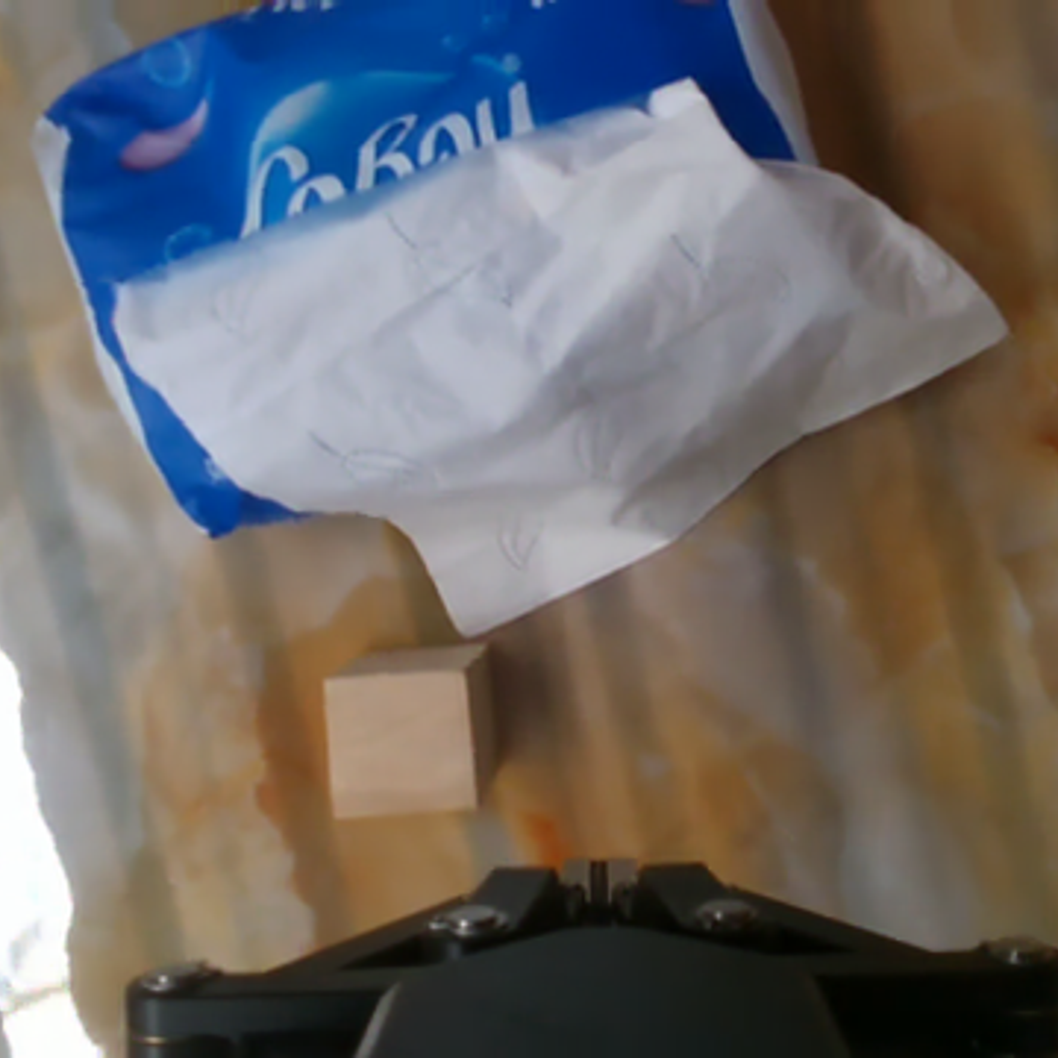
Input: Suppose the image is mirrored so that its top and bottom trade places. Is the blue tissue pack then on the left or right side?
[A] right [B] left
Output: B
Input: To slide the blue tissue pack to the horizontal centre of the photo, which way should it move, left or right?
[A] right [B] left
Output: A
